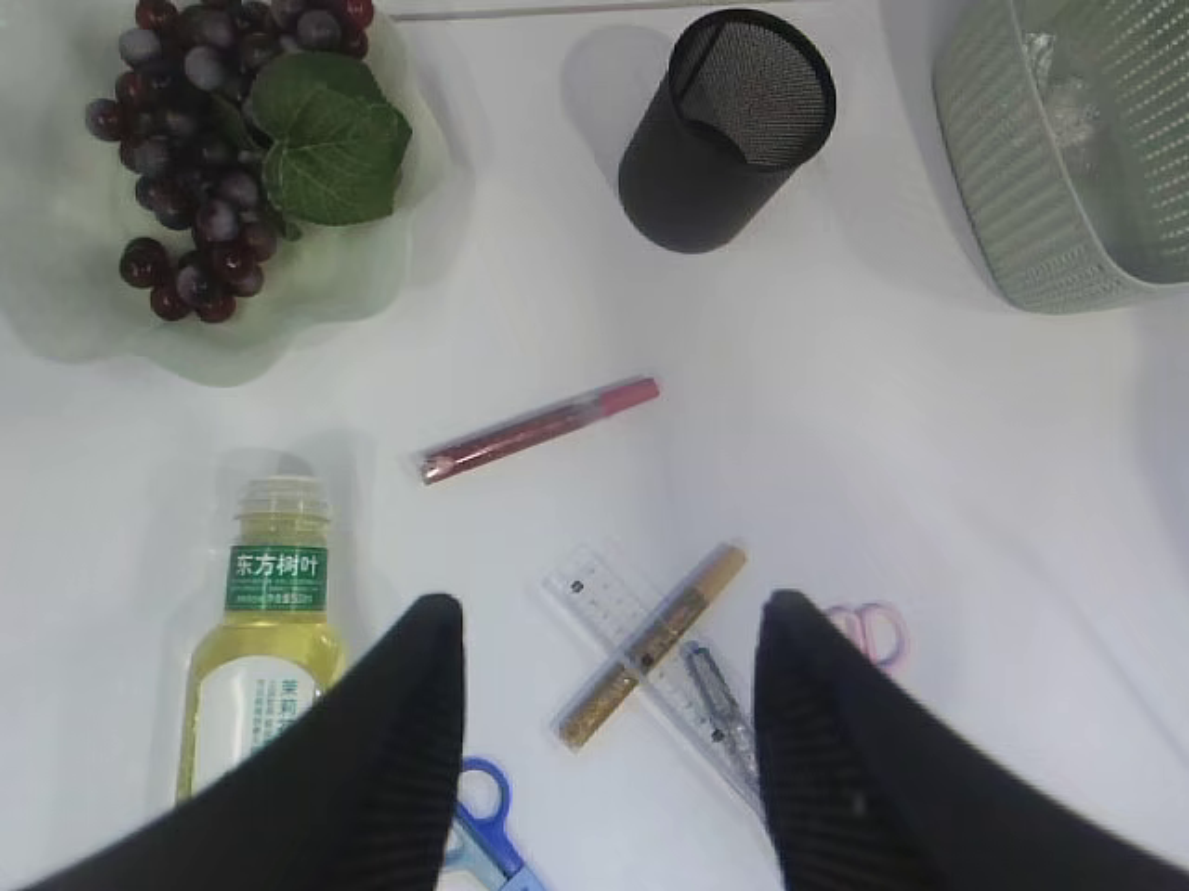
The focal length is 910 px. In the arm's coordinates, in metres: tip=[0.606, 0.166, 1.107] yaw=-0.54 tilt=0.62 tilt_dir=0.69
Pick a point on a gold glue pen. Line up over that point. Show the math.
Gold glue pen: at (651, 645)
Where the gripper would land: (435, 623)
Gap right in the image ≈ 0.107 m
Gap up in the image ≈ -0.009 m
Image right, in the arm's axes = (cos(yaw), sin(yaw)) = (cos(-0.54), sin(-0.54)) = (0.858, -0.514)
Image up, in the arm's axes = (-sin(yaw), cos(yaw)) = (0.514, 0.858)
Move = gap right · image right + gap up · image up = 0.107 · (0.858, -0.514) + (-0.009) · (0.514, 0.858) = (0.087, -0.063) m
Target = tip + move = (0.606, 0.166) + (0.087, -0.063) = (0.693, 0.103) m
Distance to move = √(0.087² + (-0.063)²) = 0.107 m
Lined up to begin with (within 0.02 m)? 0.107 ≥ 0.02, so no
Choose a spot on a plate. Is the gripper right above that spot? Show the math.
Plate: at (71, 212)
Where the gripper would land: (435, 623)
Gap right in the image ≈ -0.181 m
Gap up in the image ≈ 0.191 m
Image right, in the arm's axes = (cos(yaw), sin(yaw)) = (cos(-0.54), sin(-0.54)) = (0.858, -0.514)
Image up, in the arm's axes = (-sin(yaw), cos(yaw)) = (0.514, 0.858)
Move = gap right · image right + gap up · image up = -0.181 · (0.858, -0.514) + 0.191 · (0.514, 0.858) = (-0.057, 0.257) m
Target = tip + move = (0.606, 0.166) + (-0.057, 0.257) = (0.549, 0.423) m
Distance to move = √((-0.057)² + 0.257²) = 0.263 m
Lined up (within 0.02 m)? 0.263 ≥ 0.02, so no
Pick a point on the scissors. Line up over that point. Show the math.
Scissors: at (864, 626)
Where the gripper would land: (435, 623)
Gap right in the image ≈ 0.229 m
Gap up in the image ≈ 0.001 m
Image right, in the arm's axes = (cos(yaw), sin(yaw)) = (cos(-0.54), sin(-0.54)) = (0.858, -0.514)
Image up, in the arm's axes = (-sin(yaw), cos(yaw)) = (0.514, 0.858)
Move = gap right · image right + gap up · image up = 0.229 · (0.858, -0.514) + 0.001 · (0.514, 0.858) = (0.197, -0.117) m
Target = tip + move = (0.606, 0.166) + (0.197, -0.117) = (0.803, 0.049) m
Distance to move = √(0.197² + (-0.117)²) = 0.229 m
Lined up to begin with (within 0.02 m)? 0.229 ≥ 0.02, so no
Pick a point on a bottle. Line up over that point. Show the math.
Bottle: at (274, 654)
Where the gripper would land: (435, 623)
Gap right in the image ≈ -0.067 m
Gap up in the image ≈ -0.012 m
Image right, in the arm's axes = (cos(yaw), sin(yaw)) = (cos(-0.54), sin(-0.54)) = (0.858, -0.514)
Image up, in the arm's axes = (-sin(yaw), cos(yaw)) = (0.514, 0.858)
Move = gap right · image right + gap up · image up = -0.067 · (0.858, -0.514) + (-0.012) · (0.514, 0.858) = (-0.064, 0.024) m
Target = tip + move = (0.606, 0.166) + (-0.064, 0.024) = (0.542, 0.190) m
Distance to move = √((-0.064)² + 0.024²) = 0.068 m
Lined up to begin with (within 0.02 m)? 0.068 ≥ 0.02, so no
